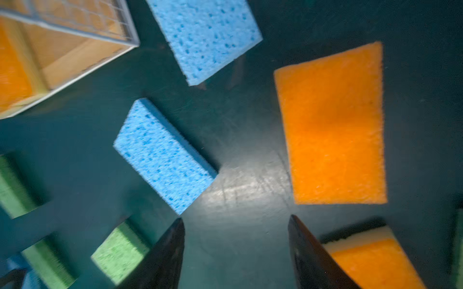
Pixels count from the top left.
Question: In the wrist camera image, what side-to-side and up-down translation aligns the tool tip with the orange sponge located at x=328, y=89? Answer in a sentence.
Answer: The end effector points straight at the orange sponge located at x=328, y=89 after shifting 7.3 cm right and 6.0 cm up.

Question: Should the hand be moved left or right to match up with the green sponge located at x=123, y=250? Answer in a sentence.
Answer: Measured against the claw, the green sponge located at x=123, y=250 lies left.

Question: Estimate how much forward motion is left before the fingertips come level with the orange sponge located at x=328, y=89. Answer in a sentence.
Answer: Moving straight along its axis, the tool tip reaches the level of the orange sponge located at x=328, y=89 after 6.0 cm.

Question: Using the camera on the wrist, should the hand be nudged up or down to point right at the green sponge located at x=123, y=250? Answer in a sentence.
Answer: To point straight at the green sponge located at x=123, y=250, the robot's hand shifts in its camera picture down.

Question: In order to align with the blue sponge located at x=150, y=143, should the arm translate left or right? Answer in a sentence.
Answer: The lateral correction needed for the blue sponge located at x=150, y=143 is to the left.

